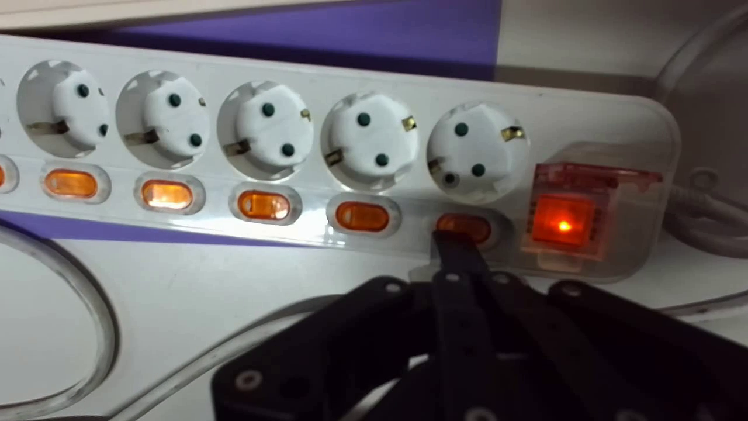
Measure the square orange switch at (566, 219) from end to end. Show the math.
Real span ≈ 2.3 cm
Edge pixels: (535, 216), (593, 223)
Apparent span = √((593 - 535)² + (223 - 216)²) = 58 px
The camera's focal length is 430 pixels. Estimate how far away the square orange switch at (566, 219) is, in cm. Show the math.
Distance from the camera = focal length × real span / apparent span = 430 × 2.3 / 58 = 17.1 cm
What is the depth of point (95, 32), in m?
0.194
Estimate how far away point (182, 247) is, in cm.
22.9
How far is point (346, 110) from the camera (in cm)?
17.8
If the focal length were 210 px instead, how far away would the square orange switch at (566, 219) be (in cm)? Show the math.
Distance from the camera = focal length × real span / apparent span = 210 × 2.3 / 58 = 8.3 cm
